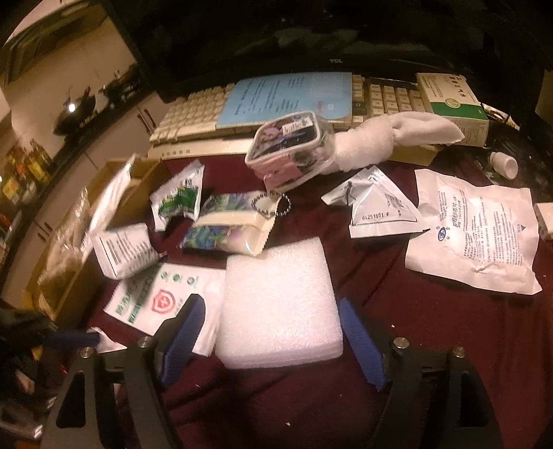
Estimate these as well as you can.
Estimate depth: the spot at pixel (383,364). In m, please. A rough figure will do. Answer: It's about 0.06 m away.
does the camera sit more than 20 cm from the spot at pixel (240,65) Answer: Yes.
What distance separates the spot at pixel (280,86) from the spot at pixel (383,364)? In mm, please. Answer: About 303 mm apart.
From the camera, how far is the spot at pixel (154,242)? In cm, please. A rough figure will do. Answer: Looks like 20 cm.
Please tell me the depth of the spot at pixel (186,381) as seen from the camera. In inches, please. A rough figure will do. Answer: Somewhere near 4 in.
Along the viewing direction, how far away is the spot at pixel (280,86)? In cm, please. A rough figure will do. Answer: 25 cm from the camera.
